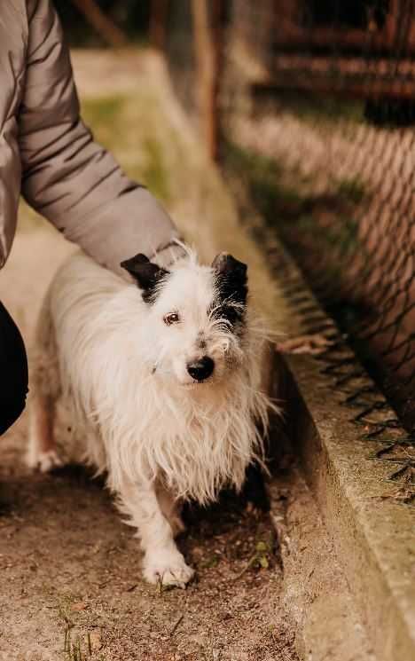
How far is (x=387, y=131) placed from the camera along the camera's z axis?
351cm

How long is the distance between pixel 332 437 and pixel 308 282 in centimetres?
181

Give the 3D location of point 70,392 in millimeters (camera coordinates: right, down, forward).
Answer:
(-487, 221, 2797)

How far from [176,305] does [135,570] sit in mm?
906

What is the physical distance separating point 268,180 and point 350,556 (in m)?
3.92

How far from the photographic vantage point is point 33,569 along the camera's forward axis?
7.93ft

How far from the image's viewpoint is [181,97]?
24.4 feet

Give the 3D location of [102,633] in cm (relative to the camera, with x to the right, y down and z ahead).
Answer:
(-29, 84, 218)

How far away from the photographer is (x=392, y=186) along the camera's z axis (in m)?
3.21

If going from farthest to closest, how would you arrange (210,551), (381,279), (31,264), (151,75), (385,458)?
(151,75), (31,264), (381,279), (210,551), (385,458)

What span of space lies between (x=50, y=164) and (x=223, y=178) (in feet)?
10.3

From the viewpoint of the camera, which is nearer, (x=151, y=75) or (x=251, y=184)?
(x=251, y=184)

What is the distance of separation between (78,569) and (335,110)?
140 inches

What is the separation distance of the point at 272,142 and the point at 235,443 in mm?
4203

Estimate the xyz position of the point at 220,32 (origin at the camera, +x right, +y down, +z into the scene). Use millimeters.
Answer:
(89, -2066, 5457)

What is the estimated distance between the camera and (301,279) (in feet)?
12.1

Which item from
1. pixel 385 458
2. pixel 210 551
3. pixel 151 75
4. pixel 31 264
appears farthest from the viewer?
pixel 151 75

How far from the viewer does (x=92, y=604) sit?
2.29 meters

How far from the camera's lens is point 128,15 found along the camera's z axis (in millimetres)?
12945

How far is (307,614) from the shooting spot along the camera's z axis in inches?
84.0

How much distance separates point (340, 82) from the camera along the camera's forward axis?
5012 mm

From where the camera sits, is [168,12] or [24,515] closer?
[24,515]

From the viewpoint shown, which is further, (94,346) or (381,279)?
(381,279)
